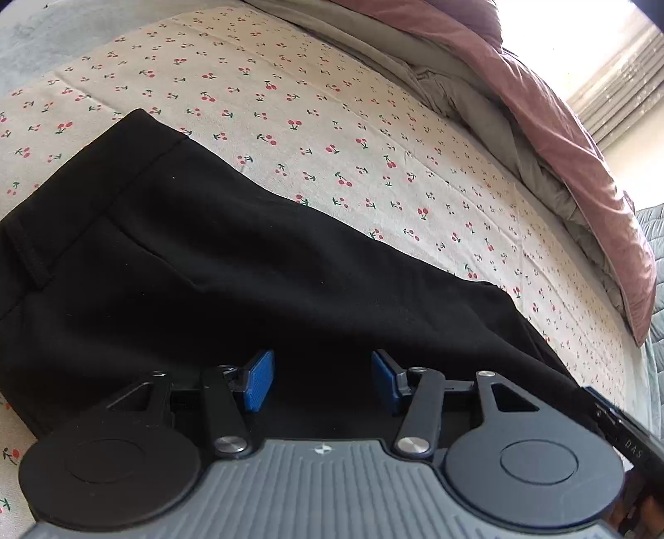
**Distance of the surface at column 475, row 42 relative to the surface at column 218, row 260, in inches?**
21.4 inches

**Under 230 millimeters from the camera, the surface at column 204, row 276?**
yes

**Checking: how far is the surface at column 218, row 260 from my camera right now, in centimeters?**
14.5 centimeters

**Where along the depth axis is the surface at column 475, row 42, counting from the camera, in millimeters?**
354 millimeters

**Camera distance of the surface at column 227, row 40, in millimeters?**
280 millimeters

